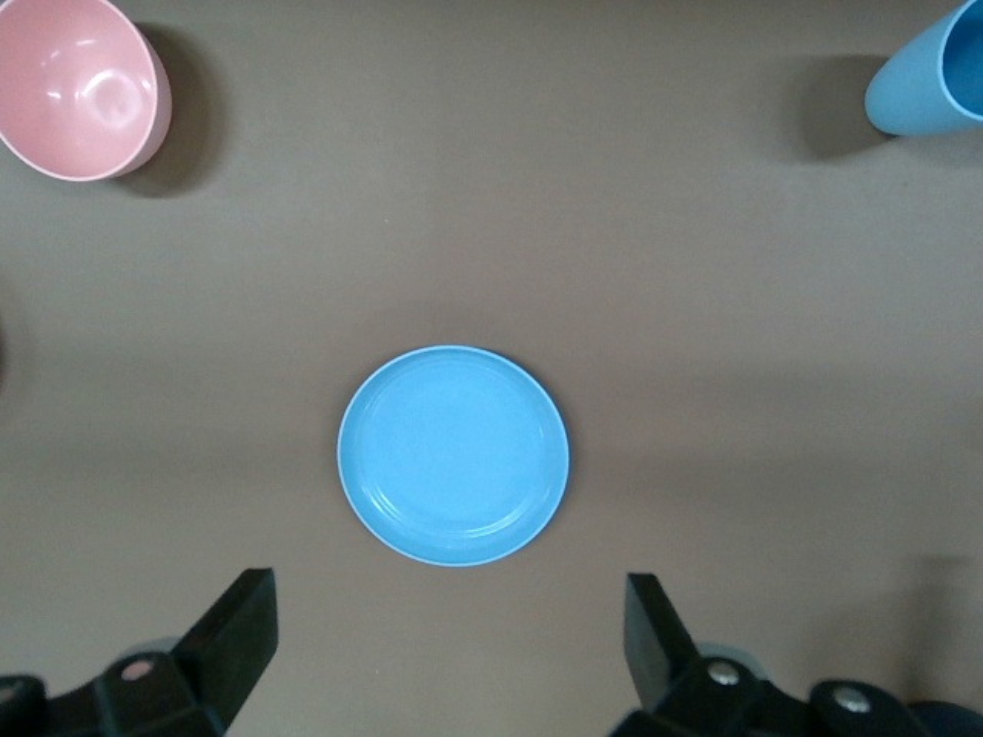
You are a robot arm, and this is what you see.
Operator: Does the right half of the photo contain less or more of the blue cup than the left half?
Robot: more
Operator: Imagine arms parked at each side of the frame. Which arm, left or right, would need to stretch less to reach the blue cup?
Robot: right
